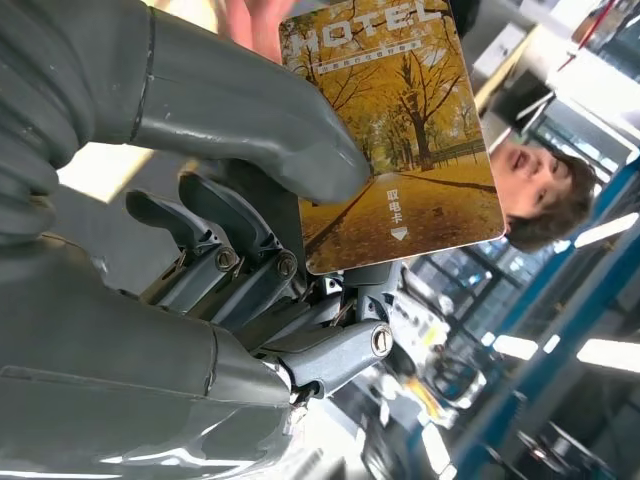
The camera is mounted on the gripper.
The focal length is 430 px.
the surface at [632, 263] distance from lens: 3.63 meters
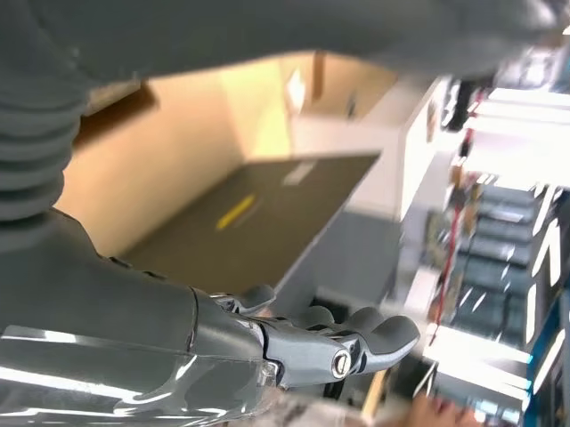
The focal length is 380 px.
the surface at [318, 177] distance from lens: 0.51 meters
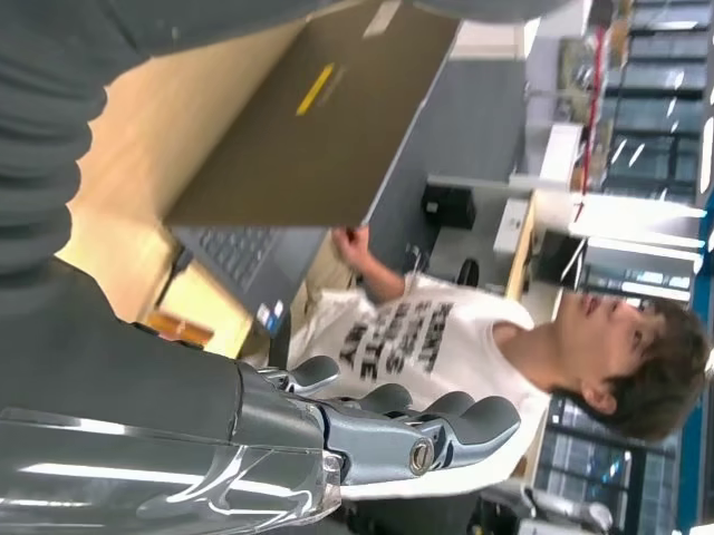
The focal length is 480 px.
the surface at [105, 247] distance from lens: 0.45 meters
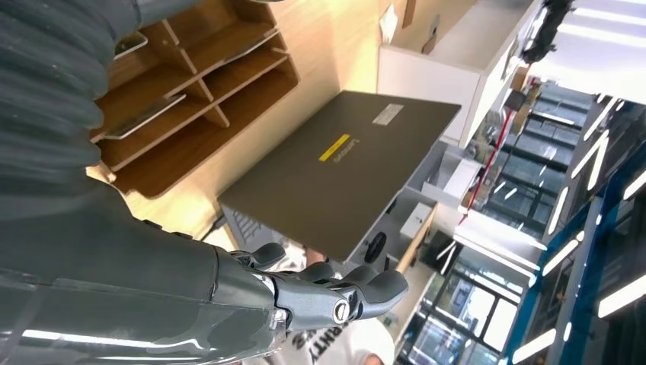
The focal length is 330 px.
the surface at [168, 88] distance from lens: 0.26 meters
